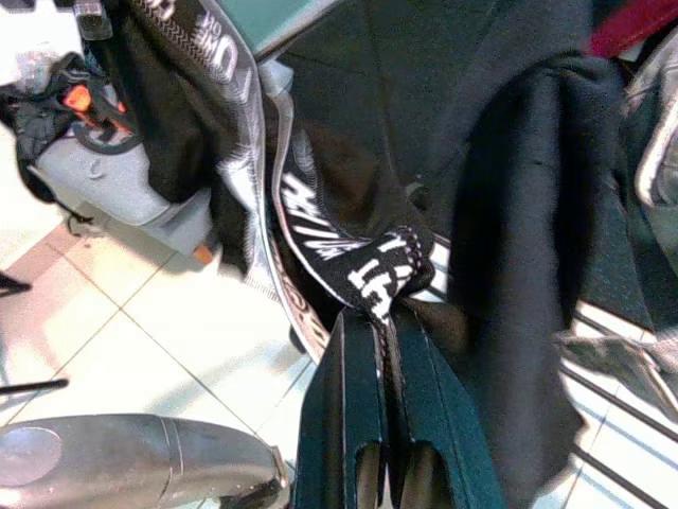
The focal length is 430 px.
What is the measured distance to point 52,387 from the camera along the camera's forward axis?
37.87 inches

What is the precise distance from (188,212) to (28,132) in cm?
37.0

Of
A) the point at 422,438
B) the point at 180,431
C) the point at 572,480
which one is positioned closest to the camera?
the point at 422,438

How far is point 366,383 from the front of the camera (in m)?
0.075

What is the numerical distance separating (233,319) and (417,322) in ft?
3.034

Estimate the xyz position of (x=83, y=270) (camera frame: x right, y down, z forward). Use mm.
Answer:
(-673, 50, 1112)

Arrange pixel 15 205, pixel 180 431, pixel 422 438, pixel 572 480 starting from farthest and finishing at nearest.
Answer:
pixel 15 205 → pixel 572 480 → pixel 180 431 → pixel 422 438

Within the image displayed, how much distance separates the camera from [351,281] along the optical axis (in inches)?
4.02

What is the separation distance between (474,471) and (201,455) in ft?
1.421

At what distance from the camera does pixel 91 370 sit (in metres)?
0.971

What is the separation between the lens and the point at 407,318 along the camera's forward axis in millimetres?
90

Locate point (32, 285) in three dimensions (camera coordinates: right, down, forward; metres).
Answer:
(-0.819, 0.090, 1.128)

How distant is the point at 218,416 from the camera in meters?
0.866

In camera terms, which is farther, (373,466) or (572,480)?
(572,480)

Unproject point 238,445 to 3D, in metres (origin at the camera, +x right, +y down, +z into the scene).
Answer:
(-0.115, 0.225, 0.490)

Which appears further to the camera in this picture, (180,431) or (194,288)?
(194,288)

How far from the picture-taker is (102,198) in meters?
0.808

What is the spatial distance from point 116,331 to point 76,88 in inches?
21.43

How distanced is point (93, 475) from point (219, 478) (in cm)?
15.1

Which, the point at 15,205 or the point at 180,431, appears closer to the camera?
the point at 180,431

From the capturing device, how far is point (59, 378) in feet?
3.200

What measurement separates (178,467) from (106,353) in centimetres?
70.3

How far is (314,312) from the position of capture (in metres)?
0.113
